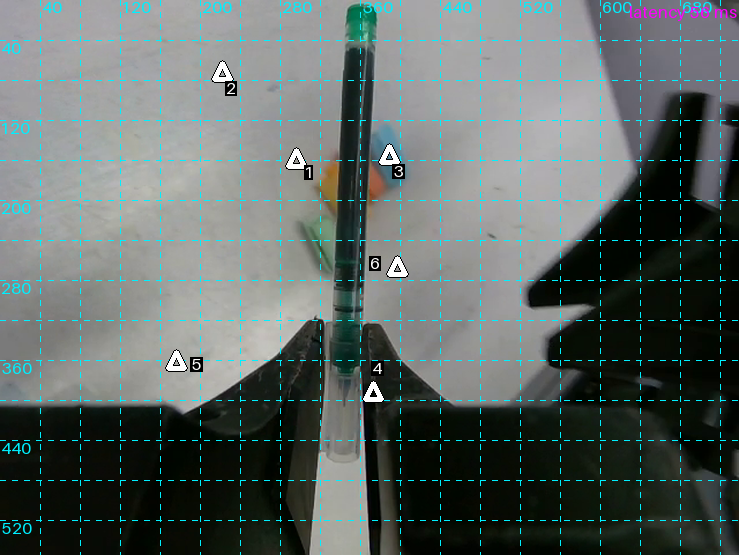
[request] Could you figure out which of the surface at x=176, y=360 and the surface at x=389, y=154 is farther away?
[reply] the surface at x=389, y=154
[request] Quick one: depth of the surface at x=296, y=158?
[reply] 32.3 centimetres
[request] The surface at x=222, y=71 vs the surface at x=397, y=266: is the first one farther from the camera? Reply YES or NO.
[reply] NO
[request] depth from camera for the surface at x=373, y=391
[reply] 8.8 centimetres
